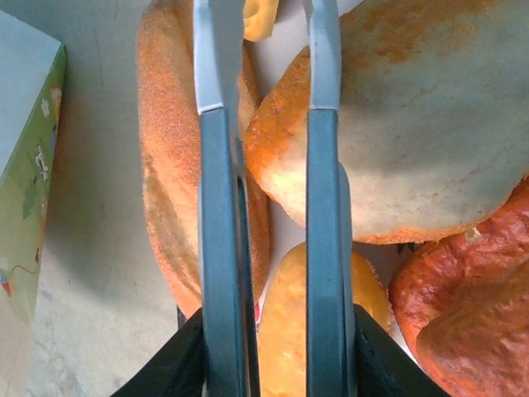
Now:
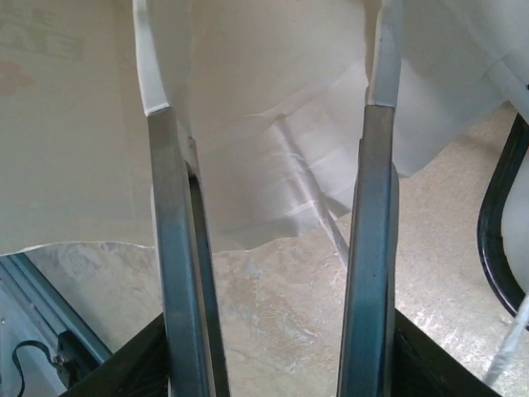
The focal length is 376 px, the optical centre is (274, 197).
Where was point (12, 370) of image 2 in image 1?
out of view
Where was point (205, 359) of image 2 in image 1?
on the gripper
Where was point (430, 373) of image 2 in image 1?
on the gripper
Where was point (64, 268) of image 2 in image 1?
out of view
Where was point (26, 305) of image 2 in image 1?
out of view
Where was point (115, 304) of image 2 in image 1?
out of view
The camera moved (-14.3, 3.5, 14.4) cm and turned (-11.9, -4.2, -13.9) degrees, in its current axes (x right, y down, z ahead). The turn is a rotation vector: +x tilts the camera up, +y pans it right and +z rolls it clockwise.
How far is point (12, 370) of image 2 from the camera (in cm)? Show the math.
In image 1: out of view, so can't triangulate
Depth by eye: about 57.9 cm
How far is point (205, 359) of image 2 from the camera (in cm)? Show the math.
In image 1: it moves with the camera, so can't triangulate
Depth by eye: about 7.6 cm
